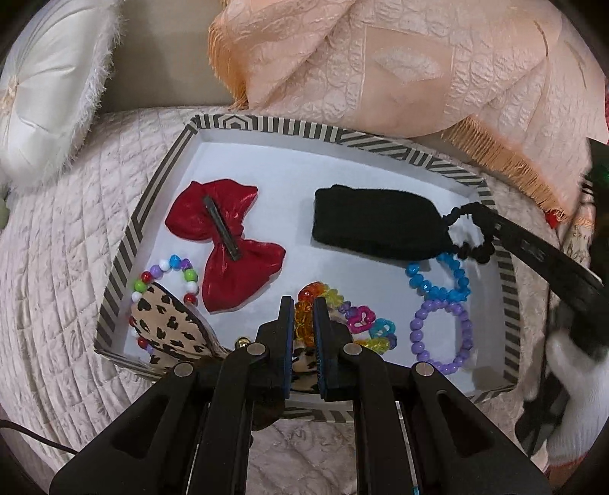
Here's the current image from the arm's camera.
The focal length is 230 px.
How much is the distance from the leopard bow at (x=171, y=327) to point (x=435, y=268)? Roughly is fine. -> 0.21 m
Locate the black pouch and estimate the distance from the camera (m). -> (x=377, y=224), 0.17 m
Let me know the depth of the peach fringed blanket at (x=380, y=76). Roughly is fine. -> 0.20 m
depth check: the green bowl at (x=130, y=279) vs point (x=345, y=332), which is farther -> green bowl not found
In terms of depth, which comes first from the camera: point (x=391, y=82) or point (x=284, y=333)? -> point (x=284, y=333)
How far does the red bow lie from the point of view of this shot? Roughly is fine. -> 0.15 m
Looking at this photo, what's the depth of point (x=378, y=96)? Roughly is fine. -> 0.21 m
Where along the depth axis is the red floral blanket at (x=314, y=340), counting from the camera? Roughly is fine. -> not in this picture
